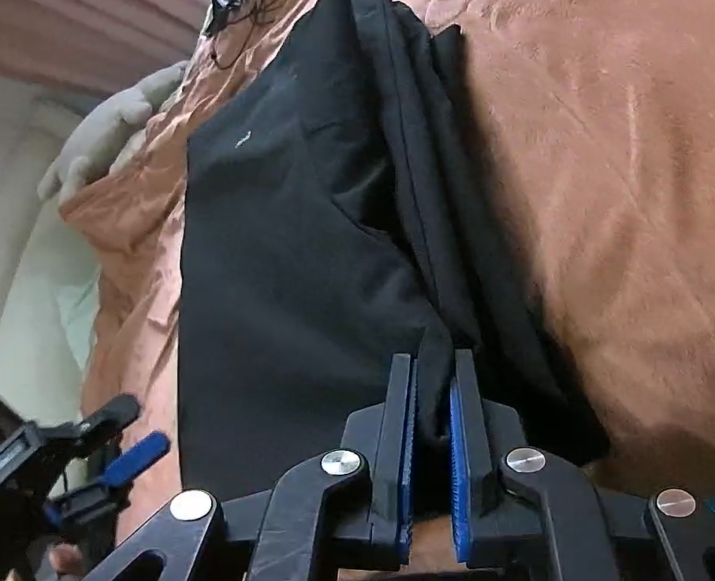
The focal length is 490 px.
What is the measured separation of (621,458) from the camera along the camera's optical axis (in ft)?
0.392

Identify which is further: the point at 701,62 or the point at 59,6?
the point at 59,6

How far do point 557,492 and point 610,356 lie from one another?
0.232 ft

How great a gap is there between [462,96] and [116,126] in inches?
51.20

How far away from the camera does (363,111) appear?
0.648 ft

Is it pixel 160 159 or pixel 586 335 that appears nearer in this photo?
pixel 586 335

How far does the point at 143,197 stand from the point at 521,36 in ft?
3.359

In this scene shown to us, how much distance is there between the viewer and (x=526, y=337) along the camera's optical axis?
5.54 inches

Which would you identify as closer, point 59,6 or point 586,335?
point 586,335

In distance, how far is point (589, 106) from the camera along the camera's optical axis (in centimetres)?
15.2

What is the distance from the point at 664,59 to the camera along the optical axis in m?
0.127

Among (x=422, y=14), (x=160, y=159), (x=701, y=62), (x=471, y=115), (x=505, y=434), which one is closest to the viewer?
(x=505, y=434)

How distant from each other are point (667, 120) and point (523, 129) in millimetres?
63

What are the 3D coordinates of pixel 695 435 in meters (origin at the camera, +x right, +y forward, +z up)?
(0.086, 0.102, -0.041)

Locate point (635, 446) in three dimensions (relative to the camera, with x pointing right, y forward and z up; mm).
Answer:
(76, 116, -46)

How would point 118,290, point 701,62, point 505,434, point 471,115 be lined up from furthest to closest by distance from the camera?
1. point 118,290
2. point 471,115
3. point 701,62
4. point 505,434

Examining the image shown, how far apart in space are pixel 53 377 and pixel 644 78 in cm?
146.7

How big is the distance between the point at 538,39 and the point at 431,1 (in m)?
0.131

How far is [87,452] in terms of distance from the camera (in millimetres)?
239

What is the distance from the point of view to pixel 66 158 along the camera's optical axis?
3.999 feet

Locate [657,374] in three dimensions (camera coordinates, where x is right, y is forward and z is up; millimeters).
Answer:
(81, 114, -25)

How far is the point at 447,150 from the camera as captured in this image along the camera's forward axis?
18.5 centimetres

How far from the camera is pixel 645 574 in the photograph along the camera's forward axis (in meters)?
0.059
